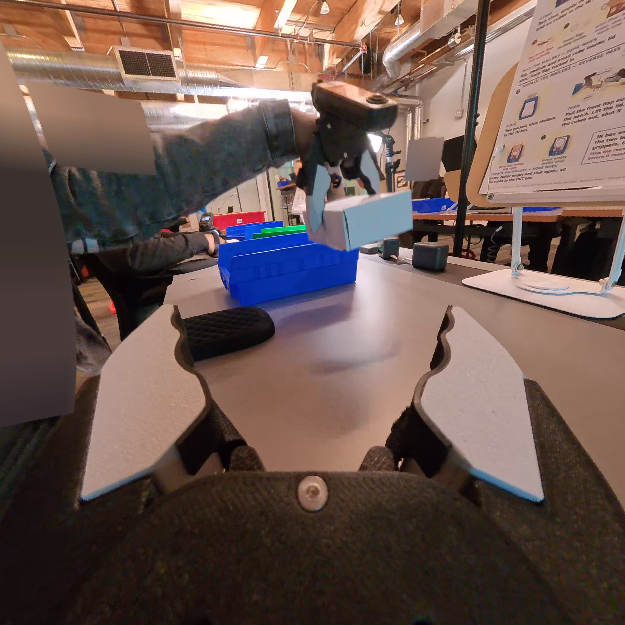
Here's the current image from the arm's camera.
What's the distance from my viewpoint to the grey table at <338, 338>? 374 mm
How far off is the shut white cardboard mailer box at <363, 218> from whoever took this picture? 346 mm
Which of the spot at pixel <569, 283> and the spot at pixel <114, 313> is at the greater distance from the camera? the spot at pixel <114, 313>
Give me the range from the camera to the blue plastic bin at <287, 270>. 524 mm
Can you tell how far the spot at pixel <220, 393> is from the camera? 286 mm
